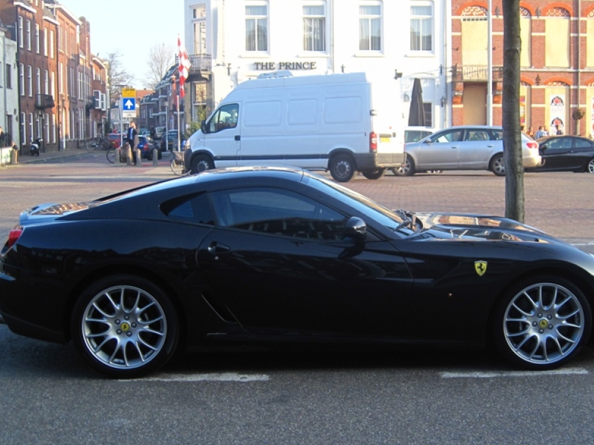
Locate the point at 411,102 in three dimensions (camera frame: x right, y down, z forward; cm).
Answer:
(457, -479, 3234)

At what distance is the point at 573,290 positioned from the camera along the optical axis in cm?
528

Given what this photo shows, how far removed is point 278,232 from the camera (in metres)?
5.35

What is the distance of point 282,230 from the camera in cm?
535

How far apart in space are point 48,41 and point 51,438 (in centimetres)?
6342

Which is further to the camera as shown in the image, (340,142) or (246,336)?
(340,142)

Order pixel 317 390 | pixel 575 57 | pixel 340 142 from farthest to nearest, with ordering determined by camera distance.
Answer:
pixel 575 57, pixel 340 142, pixel 317 390

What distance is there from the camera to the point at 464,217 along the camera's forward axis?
6.48m

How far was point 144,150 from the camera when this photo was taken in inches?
1458

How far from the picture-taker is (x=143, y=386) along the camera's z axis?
5.19 meters

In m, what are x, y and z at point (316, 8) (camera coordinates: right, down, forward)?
(0.94, -10.48, 39.72)

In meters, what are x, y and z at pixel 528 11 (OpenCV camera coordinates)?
(11.78, -10.75, 41.11)

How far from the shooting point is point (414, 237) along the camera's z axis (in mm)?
5425

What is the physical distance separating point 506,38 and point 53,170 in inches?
983

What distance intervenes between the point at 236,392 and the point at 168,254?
98cm

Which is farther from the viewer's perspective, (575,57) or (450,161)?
(575,57)

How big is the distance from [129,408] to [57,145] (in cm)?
6536

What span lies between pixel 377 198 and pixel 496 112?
92.1 feet

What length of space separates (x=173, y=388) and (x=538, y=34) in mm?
39716

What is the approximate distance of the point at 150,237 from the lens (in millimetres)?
5347

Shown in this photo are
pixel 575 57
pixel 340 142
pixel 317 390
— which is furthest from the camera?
pixel 575 57

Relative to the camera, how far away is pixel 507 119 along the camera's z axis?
29.6ft
